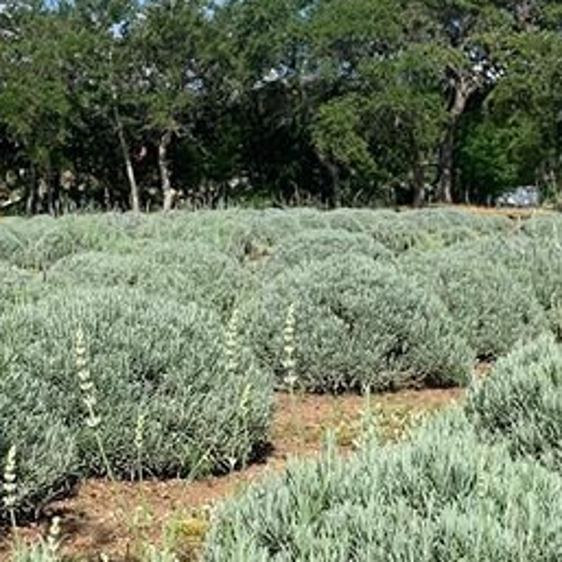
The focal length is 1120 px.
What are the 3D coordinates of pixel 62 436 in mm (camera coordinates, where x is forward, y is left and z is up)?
(5130, 1019, -723)

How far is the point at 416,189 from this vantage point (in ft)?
159

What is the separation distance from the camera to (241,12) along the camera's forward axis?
1771 inches

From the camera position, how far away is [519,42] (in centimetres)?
4608

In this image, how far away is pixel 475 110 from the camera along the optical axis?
169 ft

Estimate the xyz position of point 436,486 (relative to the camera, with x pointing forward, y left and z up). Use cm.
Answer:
(320, -45, -60)

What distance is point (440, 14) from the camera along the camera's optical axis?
48.0 metres

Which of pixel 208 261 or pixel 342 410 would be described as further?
pixel 208 261

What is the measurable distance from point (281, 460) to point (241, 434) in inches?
12.8

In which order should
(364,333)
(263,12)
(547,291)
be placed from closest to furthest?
(364,333), (547,291), (263,12)

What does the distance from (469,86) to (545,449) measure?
44624mm

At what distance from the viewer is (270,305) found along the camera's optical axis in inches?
321

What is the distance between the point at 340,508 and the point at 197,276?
22.7ft

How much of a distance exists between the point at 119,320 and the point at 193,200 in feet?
137

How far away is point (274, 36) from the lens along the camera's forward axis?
4493cm

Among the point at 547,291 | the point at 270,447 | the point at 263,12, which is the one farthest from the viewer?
the point at 263,12

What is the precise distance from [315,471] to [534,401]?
1529 millimetres

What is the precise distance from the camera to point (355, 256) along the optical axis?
8918 millimetres

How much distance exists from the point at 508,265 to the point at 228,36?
35161 millimetres

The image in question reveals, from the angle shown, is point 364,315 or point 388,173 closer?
point 364,315

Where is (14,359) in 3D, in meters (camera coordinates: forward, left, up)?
(5.68, 1.37, -0.40)

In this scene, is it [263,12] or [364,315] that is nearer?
[364,315]

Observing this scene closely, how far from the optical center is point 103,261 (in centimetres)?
925
